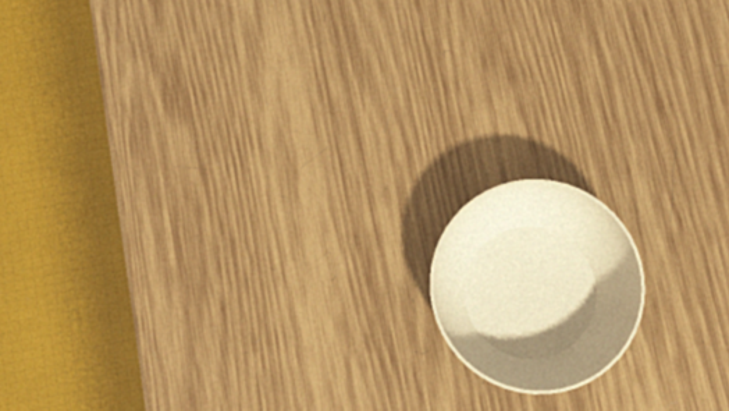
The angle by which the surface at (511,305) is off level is 0°.
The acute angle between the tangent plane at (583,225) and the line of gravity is 36°.
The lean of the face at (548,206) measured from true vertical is 35°.
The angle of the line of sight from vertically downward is 11°.
